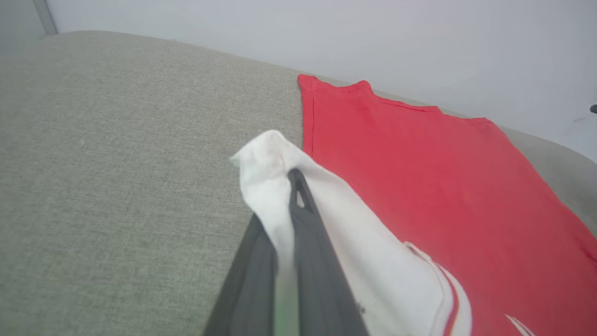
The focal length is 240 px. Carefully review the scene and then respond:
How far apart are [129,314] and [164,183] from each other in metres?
0.086

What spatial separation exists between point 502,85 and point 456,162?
0.462 meters

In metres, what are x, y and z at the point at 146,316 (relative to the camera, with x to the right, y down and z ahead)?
(-0.083, 0.082, 0.128)

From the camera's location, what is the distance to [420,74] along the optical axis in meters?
0.555

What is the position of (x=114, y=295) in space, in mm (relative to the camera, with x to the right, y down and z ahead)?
(-103, 72, 130)

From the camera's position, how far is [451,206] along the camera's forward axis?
0.779 feet

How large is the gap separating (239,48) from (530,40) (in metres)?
0.656

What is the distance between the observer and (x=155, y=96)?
0.796 feet

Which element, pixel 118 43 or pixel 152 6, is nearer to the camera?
pixel 118 43

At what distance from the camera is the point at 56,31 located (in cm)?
49.7

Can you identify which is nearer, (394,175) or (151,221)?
(151,221)

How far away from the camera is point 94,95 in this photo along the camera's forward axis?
0.742 feet

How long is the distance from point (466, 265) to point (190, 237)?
0.717ft

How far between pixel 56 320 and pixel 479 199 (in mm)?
356

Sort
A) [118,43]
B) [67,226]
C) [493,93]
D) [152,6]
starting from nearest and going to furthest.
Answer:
[67,226] < [118,43] < [152,6] < [493,93]

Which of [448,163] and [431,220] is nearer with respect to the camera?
[431,220]

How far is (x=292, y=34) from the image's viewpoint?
0.500m

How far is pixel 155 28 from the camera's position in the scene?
494mm

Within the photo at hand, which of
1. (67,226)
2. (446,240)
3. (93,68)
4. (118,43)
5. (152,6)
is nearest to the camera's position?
(67,226)

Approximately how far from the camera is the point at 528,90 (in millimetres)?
573

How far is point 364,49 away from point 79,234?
1.846 ft

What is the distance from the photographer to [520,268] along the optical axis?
20.5 cm

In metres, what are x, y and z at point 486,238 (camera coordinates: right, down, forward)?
(0.179, 0.067, 0.221)
